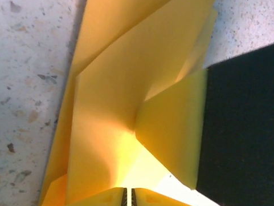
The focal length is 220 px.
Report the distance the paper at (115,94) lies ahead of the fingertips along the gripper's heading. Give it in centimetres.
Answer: ~1.8 cm
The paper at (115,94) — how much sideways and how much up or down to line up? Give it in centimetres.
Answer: left by 0.6 cm / up by 3.9 cm
